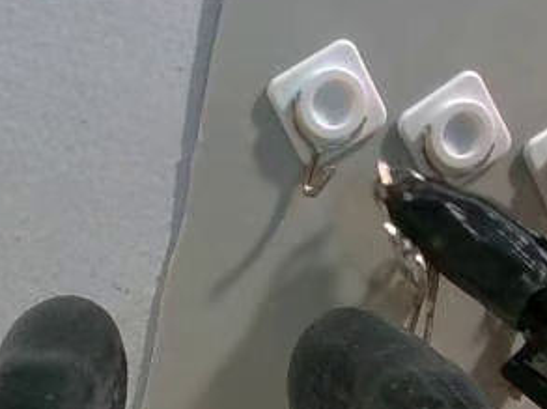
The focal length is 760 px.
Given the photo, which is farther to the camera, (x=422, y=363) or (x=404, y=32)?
(x=404, y=32)

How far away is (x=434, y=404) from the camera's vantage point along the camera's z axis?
0.07 metres

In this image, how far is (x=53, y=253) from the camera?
12.34 inches

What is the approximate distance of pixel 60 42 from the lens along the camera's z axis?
1.000 ft

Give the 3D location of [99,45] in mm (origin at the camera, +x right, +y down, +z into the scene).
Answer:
(-71, -64, 310)

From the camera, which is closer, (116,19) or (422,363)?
(422,363)

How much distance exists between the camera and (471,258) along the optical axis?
284 millimetres

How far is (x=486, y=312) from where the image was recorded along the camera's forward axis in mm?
365

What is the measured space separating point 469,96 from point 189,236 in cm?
13.4

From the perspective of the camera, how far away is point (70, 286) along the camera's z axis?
0.32 metres

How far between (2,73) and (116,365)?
239mm

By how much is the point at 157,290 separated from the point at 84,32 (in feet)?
0.37

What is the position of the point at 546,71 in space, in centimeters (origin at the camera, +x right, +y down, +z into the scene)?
(11.7, -5.7, 36.0)

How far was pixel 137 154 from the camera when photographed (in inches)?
12.54

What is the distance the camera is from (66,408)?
68 millimetres

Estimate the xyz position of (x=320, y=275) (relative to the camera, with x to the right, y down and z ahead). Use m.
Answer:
(0.020, 0.032, 0.344)

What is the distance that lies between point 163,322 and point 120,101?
0.10 metres

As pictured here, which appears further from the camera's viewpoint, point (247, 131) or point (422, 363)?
point (247, 131)

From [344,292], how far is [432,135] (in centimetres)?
7.7

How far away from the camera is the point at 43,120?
30.6 centimetres

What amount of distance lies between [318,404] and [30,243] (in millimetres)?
241
